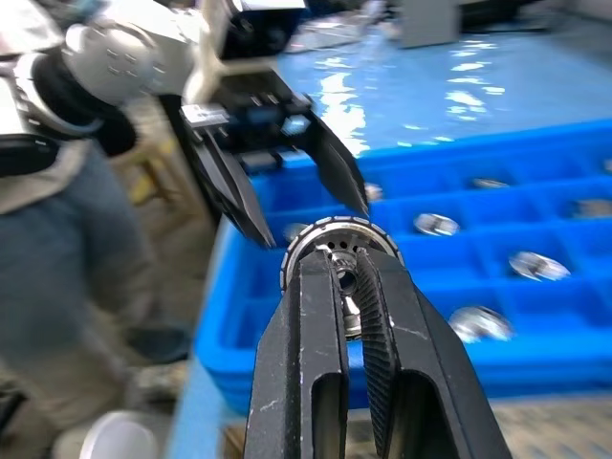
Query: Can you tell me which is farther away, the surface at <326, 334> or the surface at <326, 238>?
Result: The surface at <326, 238>
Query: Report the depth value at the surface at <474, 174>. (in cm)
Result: 33.8 centimeters
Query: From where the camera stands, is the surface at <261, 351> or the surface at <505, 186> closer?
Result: The surface at <261, 351>
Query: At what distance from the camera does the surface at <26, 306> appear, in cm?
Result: 55.4 centimeters
